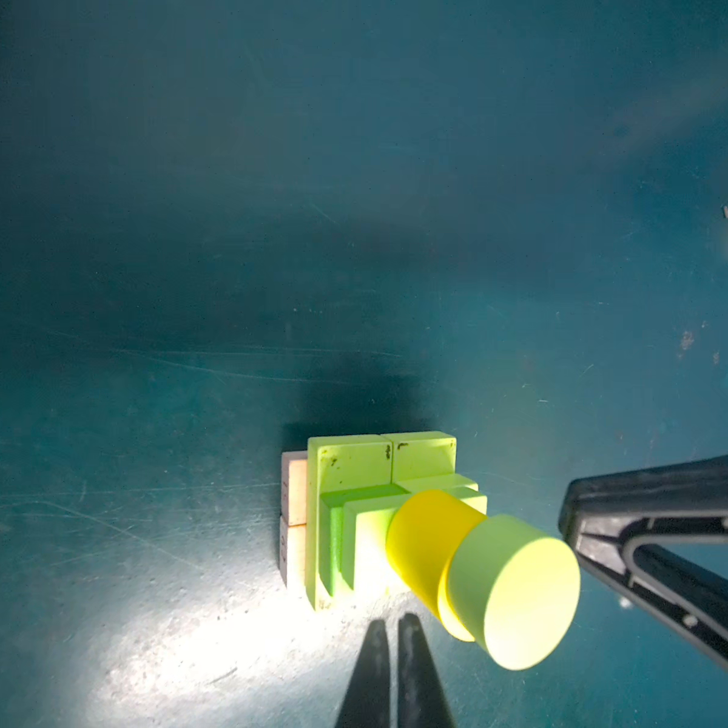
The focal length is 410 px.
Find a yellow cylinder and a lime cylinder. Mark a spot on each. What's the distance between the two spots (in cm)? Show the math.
Yellow cylinder: at (434, 522), depth: about 11.8 cm
Lime cylinder: at (515, 577), depth: about 9.5 cm
Offset across the image: about 1.7 cm
Depth offset = 11.8 - 9.5 = 2.3 cm
Straight-line distance = sqrt(offset across the image^2 + depth offset^2) = sqrt(1.7^2 + 2.3^2) = 2.9 cm
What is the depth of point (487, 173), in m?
0.196
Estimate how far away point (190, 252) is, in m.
0.146
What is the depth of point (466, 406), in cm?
20.7
